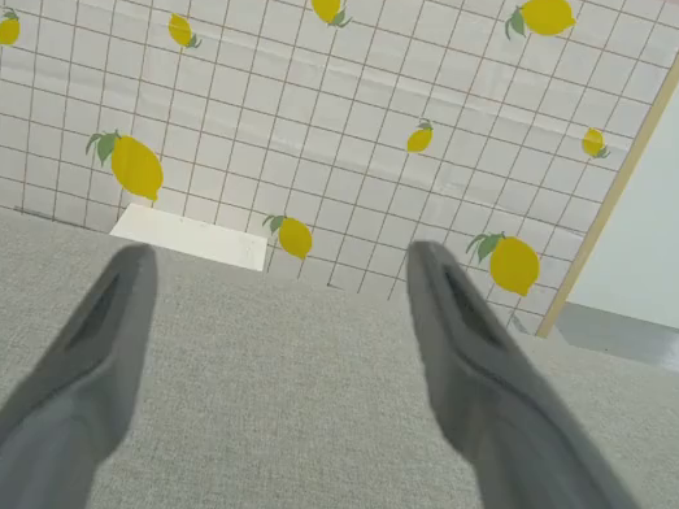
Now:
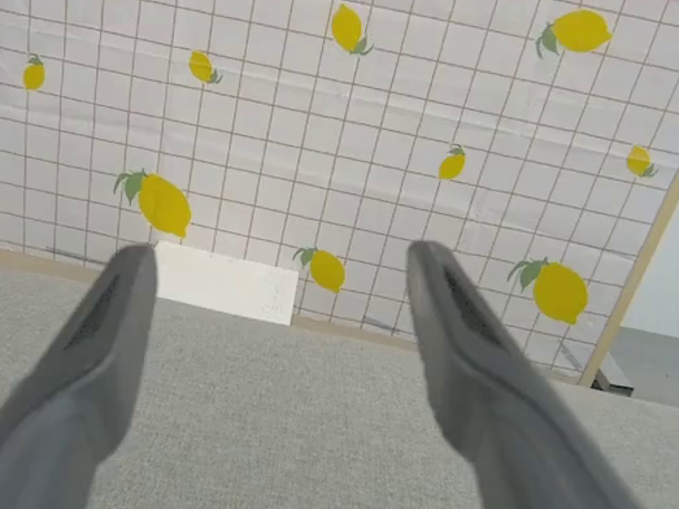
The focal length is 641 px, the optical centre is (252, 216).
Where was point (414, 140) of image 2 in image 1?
[386, 114]
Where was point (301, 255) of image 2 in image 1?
[271, 221]
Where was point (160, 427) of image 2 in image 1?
[166, 354]
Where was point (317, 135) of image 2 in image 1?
[292, 104]
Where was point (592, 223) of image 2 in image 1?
[547, 201]
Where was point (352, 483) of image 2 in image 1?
[347, 406]
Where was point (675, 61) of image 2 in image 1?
[632, 49]
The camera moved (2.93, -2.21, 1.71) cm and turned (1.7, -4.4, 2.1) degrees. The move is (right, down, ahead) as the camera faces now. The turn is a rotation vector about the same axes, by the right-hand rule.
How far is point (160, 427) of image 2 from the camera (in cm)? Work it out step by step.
In image 1: (166, 354)
Lens distortion: small
Corrected for the turn = (166, 354) rotated by (-1.7, 4.4, -2.1) degrees = (221, 375)
Disparity in x = 221 - 160 = 61 px
Pixels from centre = 221 - 252 = -31 px
Depth = (focal length * move right - pixels from centre * move ahead) / disparity = (641 * 2.93 - (-31) * 1.71) / 61 = (1878.13 - (-53.01)) / 61 = 1931.14 / 61 = 31.7 cm
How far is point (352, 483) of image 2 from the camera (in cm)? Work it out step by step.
In image 1: (347, 406)
Lens distortion: small
Corrected for the turn = (347, 406) rotated by (-1.7, 4.4, -2.1) degrees = (407, 425)
Disparity in y = 425 - 483 = -58 px
Pixels from centre = 425 - 216 = 209 px
Depth = (focal length * move down - pixels from centre * move ahead) / disparity = (641 * (-2.21) - 209 * 1.71) / (-58) = (-1416.61 - 357.39) / (-58) = -1774 / (-58) = 30.6 cm
